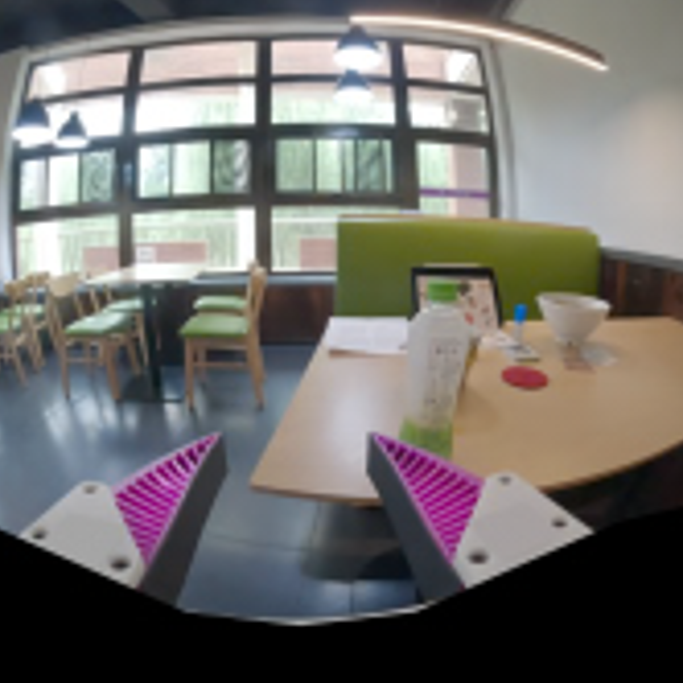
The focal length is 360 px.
farther one between the point at (92, 462) and the point at (207, 339):
The point at (207, 339)
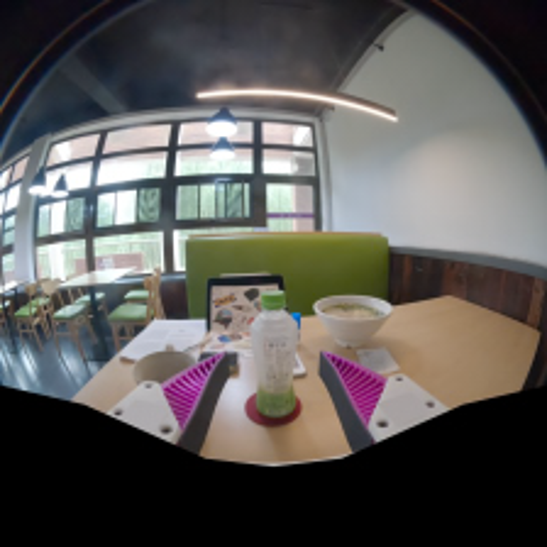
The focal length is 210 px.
farther one between the point at (111, 238) and the point at (130, 328):
The point at (111, 238)
